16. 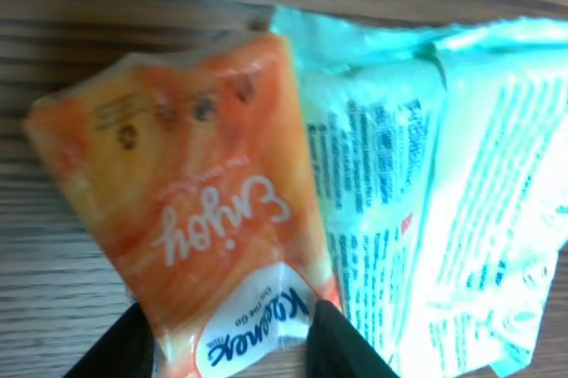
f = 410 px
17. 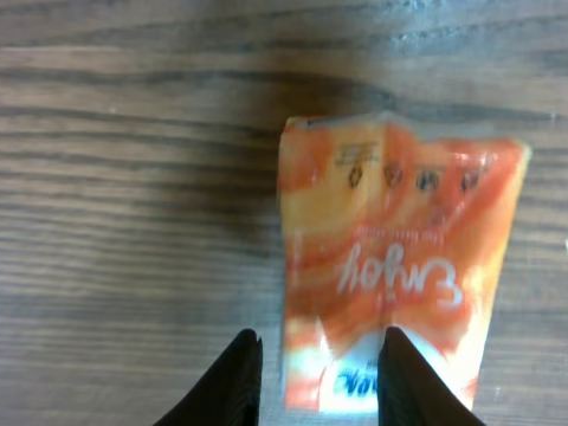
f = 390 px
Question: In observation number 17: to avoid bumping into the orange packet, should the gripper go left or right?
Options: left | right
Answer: left

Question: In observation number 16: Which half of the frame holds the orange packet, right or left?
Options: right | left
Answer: left

